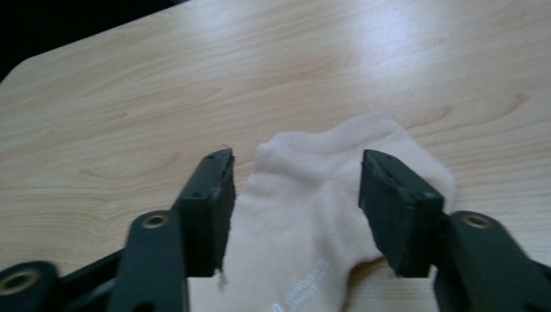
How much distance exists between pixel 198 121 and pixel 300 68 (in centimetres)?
8.9

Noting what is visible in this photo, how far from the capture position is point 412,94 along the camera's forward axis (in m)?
0.167

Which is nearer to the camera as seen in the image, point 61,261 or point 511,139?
point 511,139

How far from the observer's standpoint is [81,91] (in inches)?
12.60

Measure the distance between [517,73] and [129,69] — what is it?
13.21 inches

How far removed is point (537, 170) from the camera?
0.404 ft

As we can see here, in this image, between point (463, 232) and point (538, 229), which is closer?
point (463, 232)

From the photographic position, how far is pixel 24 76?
0.412m

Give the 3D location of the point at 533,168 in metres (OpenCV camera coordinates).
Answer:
(0.115, 0.005, 0.124)

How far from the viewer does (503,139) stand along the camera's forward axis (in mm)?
135

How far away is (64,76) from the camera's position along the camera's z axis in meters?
0.362

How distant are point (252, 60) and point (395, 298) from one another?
0.200 meters

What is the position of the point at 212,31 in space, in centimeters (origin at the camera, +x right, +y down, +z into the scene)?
(-6.4, -13.0, 29.3)

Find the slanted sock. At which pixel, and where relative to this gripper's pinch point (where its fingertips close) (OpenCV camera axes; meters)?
(312, 195), offset (0.012, 0.013, 0.041)

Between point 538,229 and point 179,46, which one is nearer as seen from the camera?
point 538,229

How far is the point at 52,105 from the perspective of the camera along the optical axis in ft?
1.061

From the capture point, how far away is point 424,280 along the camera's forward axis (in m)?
0.115

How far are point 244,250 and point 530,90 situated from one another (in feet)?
0.556
